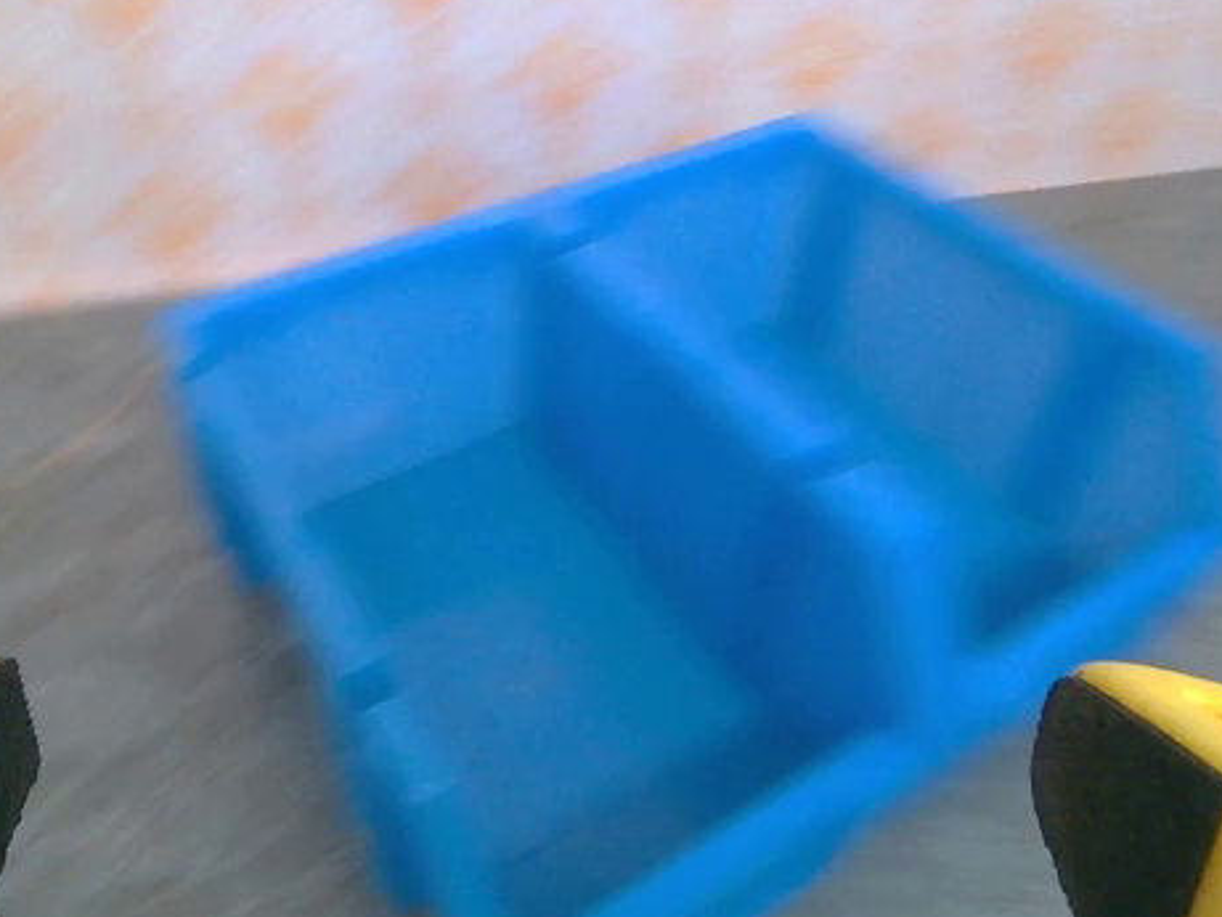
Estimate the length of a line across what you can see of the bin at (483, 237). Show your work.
Physical span ≈ 25.9 cm
Edges: (636, 167), (845, 840)
Span in pixels = √((845 - 636)² + (840 - 167)²) = 705 px
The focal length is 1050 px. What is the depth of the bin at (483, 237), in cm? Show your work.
Distance from the camera = focal length × physical span / span in pixels = 1050 × 25.9 / 705 = 38.6 cm
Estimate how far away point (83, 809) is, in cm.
33.6
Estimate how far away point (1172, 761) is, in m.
0.076
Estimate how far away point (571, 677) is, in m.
0.374
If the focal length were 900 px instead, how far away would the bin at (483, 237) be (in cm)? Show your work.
Distance from the camera = focal length × physical span / span in pixels = 900 × 25.9 / 705 = 33.1 cm
